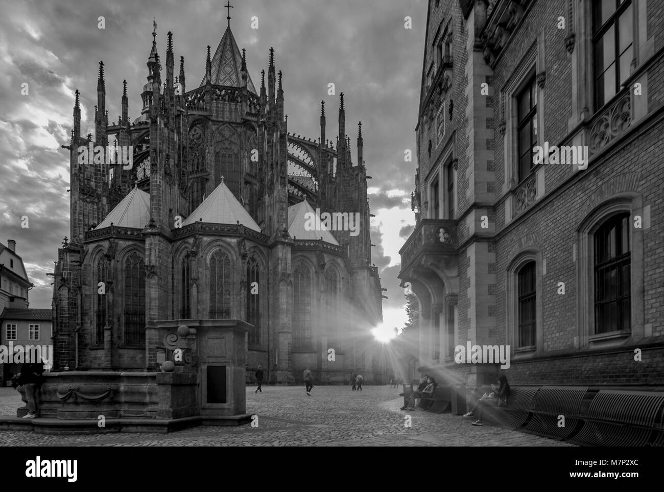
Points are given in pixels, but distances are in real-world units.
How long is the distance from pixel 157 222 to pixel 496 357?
32.3 m

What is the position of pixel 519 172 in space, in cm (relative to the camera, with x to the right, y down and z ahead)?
(438, -172, 1474)

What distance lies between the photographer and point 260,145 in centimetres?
4828

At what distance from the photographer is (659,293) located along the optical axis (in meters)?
8.33

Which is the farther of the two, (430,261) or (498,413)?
(430,261)

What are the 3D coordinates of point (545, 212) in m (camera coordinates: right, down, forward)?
(4.28, -0.67, 12.63)

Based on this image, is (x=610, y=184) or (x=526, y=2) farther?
(x=526, y=2)

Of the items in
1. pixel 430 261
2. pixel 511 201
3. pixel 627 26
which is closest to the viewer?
pixel 627 26

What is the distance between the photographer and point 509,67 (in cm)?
1520

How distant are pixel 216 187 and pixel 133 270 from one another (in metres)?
9.68

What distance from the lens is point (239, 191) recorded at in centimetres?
5153

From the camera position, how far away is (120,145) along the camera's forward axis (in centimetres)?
5134

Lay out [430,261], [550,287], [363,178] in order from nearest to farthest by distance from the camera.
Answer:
[550,287] → [430,261] → [363,178]

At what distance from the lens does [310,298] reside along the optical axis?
4709cm

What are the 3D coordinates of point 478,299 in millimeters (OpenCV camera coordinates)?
(3645, 1336, 15688)

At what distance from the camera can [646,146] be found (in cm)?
877

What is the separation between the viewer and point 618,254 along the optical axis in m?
9.84

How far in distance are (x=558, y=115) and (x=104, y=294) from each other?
1491 inches

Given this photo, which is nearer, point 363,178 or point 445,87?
point 445,87

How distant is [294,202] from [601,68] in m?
44.7

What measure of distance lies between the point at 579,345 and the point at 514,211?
443 centimetres

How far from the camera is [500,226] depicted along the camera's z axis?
50.7 ft

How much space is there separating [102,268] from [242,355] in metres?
33.4
